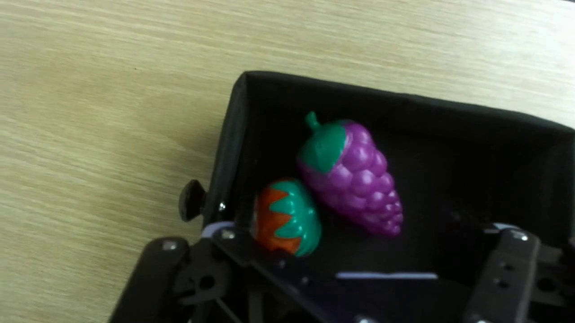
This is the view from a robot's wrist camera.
please estimate depth for the point at 440,163
Measure in cm. Roughly is fine. Answer in a sentence.
The photo places the point at 440,163 at a depth of 21 cm.
Which has the larger distance to the camera, the point at 303,24 or the point at 510,242? Answer in a sentence.
Of the pair the point at 303,24 and the point at 510,242, the one farther out is the point at 303,24.
Kindly provide the distance between the point at 55,229 and the point at 50,56. Measure in cm. Roughly is fine. Answer in a sentence.
Taking depth into account, the point at 55,229 and the point at 50,56 are 12 cm apart.
